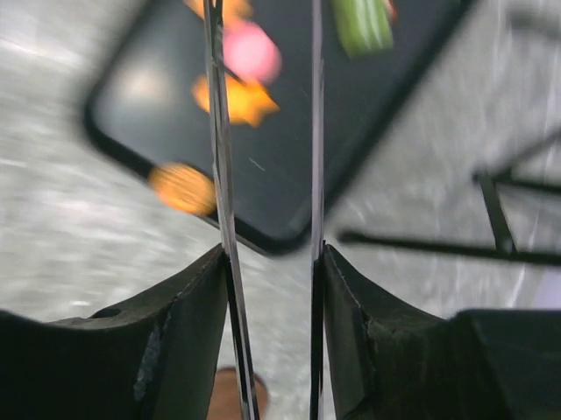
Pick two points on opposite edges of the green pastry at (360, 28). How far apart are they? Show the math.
Real size ~ 4.9 cm
Endpoints: (337, 28), (391, 28)
Apparent size = 391 - 337 = 54 px
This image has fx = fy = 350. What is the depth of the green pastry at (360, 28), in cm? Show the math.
Depth = focal length * real size / apparent size = 350 * 4.9 / 54 = 31.8 cm
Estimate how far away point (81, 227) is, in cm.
31.9
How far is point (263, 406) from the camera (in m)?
0.385
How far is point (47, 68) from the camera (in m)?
0.288
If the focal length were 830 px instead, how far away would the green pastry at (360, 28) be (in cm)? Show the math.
Depth = focal length * real size / apparent size = 830 * 4.9 / 54 = 75.3 cm
